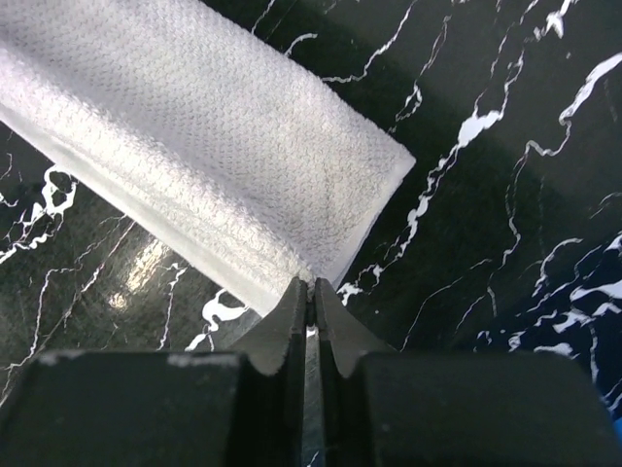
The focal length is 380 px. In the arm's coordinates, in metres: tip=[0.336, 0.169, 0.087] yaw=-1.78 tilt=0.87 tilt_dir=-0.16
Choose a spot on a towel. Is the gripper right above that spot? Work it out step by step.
Towel: pixel (206, 135)
Spot straight below the gripper: (312, 284)
Gap right in the picture ≈ -0.054 m
Gap up in the picture ≈ 0.071 m
Picture right, in the arm's axes = (cos(yaw), sin(yaw)) = (cos(-1.78), sin(-1.78)) = (-0.208, -0.978)
Picture up, in the arm's axes = (-sin(yaw), cos(yaw)) = (0.978, -0.208)
Move = gap right × picture right + gap up × picture up = -0.054 × (-0.208, -0.978) + 0.071 × (0.978, -0.208) = (0.081, 0.038) m
Goal = tip + move = (0.336, 0.169) + (0.081, 0.038) = (0.417, 0.207) m
Length of the move = √(0.081² + 0.038²) = 0.089 m
Lined up (within 0.02 m)? 0.089 ≥ 0.02, so no
